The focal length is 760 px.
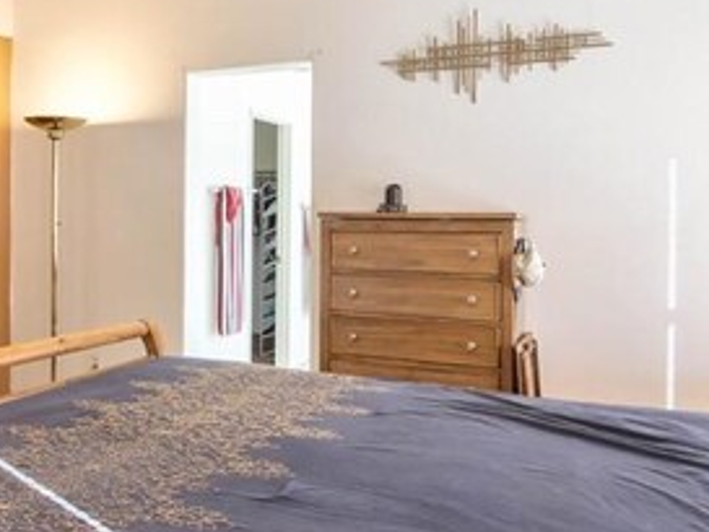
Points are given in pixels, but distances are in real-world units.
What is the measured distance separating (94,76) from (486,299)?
264 cm

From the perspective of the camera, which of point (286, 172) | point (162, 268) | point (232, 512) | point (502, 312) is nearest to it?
point (232, 512)

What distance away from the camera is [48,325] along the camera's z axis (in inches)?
175

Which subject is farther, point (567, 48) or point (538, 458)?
point (567, 48)

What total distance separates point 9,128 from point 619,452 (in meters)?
4.03

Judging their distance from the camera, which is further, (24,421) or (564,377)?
(564,377)

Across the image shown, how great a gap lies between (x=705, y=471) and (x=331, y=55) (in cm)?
288

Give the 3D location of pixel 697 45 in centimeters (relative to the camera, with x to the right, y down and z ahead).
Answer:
(151, -99, 351)

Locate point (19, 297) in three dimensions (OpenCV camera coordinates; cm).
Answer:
(-208, 19, 449)

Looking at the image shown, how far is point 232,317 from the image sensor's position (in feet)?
16.5

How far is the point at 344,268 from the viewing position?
136 inches

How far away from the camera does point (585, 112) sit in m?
3.63

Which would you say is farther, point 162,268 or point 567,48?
point 162,268

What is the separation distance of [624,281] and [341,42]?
1811 millimetres

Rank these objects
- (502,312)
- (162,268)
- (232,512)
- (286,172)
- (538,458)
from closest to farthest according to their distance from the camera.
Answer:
1. (232,512)
2. (538,458)
3. (502,312)
4. (162,268)
5. (286,172)

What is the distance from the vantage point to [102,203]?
4.38 metres

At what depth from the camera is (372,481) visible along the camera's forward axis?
1454 mm

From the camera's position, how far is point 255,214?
17.6 ft

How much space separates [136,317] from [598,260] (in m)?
2.52

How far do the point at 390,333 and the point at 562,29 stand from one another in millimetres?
1645

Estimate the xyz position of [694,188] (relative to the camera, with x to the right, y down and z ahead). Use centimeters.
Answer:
(150, -36, 355)

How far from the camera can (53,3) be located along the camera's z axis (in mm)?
4304

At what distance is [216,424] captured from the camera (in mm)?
1793
